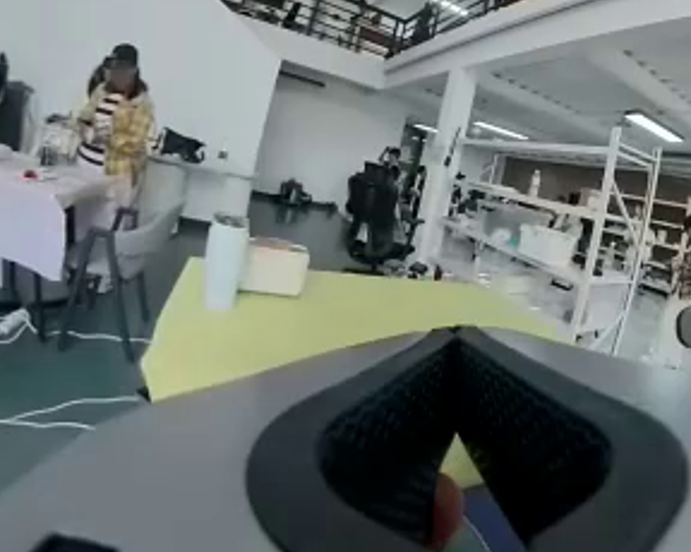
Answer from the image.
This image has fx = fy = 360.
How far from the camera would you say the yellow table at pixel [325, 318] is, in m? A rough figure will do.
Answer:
I'd estimate 1.09 m.
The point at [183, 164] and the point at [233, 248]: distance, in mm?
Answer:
Looks like 2889 mm.
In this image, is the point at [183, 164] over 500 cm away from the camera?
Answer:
no
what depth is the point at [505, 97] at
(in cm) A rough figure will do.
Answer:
419 cm from the camera.
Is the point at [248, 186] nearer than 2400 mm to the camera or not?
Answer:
no
